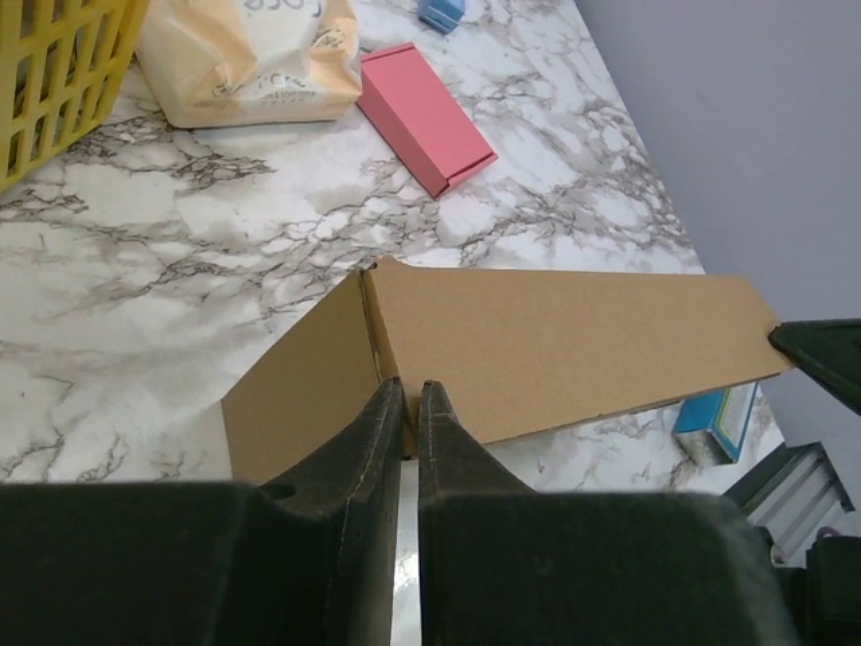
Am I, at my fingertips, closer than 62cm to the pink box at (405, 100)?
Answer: Yes
